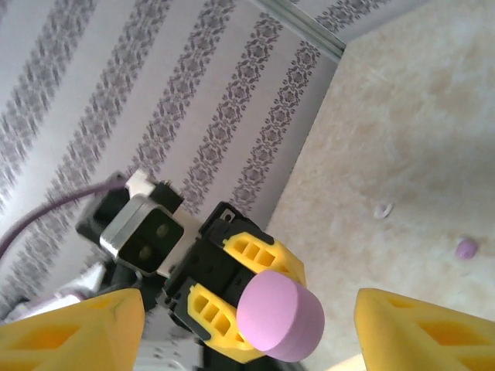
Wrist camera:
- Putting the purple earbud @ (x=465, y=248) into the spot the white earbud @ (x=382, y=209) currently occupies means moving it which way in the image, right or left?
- left
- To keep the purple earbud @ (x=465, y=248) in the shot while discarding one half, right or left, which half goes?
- left
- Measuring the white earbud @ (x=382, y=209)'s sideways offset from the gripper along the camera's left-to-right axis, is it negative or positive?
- positive
